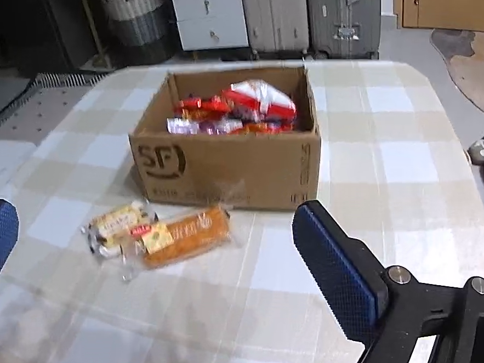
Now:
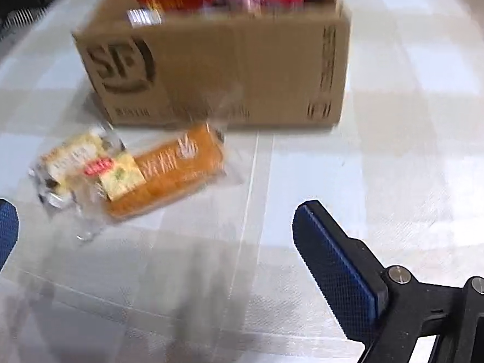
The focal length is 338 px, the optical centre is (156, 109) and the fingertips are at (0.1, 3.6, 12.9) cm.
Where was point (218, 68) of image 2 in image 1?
[230, 168]
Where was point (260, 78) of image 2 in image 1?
[258, 176]
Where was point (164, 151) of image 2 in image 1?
[187, 222]
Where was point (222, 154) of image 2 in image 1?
[228, 227]
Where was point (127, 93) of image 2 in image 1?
[163, 178]
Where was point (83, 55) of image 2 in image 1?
[133, 150]
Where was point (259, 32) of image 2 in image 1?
[258, 145]
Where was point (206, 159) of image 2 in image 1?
[217, 229]
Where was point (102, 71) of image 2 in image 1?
[147, 162]
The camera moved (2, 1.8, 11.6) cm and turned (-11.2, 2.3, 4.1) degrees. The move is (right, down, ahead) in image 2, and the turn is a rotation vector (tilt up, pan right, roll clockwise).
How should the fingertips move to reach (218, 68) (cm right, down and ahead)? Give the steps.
In image 1: (230, 168)
Lens distortion: too large to triangulate
Depth ≈ 24.7 cm
Right of the camera = (x − centre x) × depth ÷ focal length = (218 − 156) × 24.7 ÷ 338 = 4.5 cm
Down from the camera = (y − centre y) × depth ÷ focal length = (68 − 109) × 24.7 ÷ 338 = -3.0 cm
From the fingertips = (right, down, depth) − fingertips = (4.5, -3.0, 24.7) − (0.1, 3.6, 12.9) = (4.4, -6.6, 11.8) cm
Between the fingers? no
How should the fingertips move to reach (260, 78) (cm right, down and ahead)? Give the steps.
In image 1: (258, 176)
Lens distortion: too large to triangulate
Depth ≈ 24.4 cm
Right of the camera ≈ 7.8 cm
Down from the camera ≈ -2.3 cm
From the fingertips = (right, down, depth) − fingertips = (7.8, -2.3, 24.4) − (0.1, 3.6, 12.9) = (7.7, -5.9, 11.5) cm
Between the fingers? no
